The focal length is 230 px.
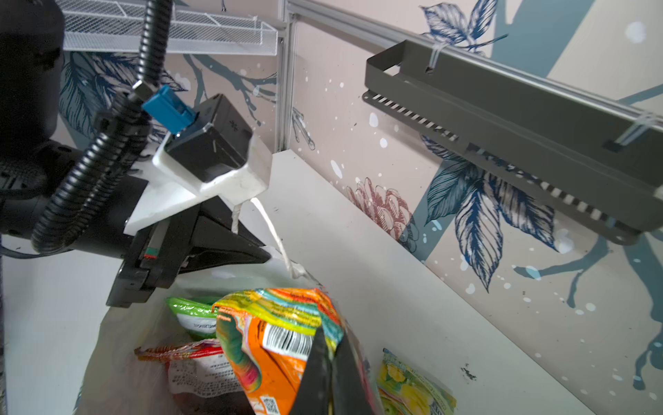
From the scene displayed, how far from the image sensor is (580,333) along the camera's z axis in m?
0.432

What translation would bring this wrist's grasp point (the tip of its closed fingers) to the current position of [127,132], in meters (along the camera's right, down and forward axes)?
(-0.092, -0.081, 0.010)

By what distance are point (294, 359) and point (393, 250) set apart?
0.566m

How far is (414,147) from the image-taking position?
0.554 meters

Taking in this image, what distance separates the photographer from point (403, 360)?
17.27 inches

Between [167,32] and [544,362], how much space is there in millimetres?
753

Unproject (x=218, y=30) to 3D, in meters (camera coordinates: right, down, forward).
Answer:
(-0.262, -0.380, 0.545)

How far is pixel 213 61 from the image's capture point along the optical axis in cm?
62.2

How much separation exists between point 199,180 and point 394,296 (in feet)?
1.652

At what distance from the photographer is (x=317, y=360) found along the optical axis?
0.245ft

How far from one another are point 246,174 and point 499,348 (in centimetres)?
61.8

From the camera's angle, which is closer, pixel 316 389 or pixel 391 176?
pixel 316 389

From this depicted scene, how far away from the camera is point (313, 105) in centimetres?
74.5

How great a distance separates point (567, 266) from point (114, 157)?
62.2 centimetres

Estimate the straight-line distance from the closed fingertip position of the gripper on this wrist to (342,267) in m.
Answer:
0.473

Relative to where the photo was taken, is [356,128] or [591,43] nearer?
[591,43]

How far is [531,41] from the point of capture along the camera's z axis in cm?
36.0

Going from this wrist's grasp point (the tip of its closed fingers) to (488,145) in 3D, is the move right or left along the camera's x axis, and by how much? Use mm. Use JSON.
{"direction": "right", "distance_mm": 205}

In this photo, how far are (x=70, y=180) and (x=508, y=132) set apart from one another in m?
0.380

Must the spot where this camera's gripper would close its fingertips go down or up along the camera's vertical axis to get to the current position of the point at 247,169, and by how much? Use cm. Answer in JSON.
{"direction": "up", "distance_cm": 6.8}

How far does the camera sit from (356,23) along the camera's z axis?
505mm

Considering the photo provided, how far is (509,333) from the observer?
52.0 centimetres

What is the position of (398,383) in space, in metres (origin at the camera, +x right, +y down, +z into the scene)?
(0.114, 0.274, 0.383)

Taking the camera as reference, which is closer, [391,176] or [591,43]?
[591,43]

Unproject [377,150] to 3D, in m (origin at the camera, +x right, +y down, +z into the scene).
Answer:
(0.130, -0.138, 0.630)

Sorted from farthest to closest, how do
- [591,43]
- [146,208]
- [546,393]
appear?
[546,393], [591,43], [146,208]

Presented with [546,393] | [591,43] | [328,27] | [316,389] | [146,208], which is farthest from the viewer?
[328,27]
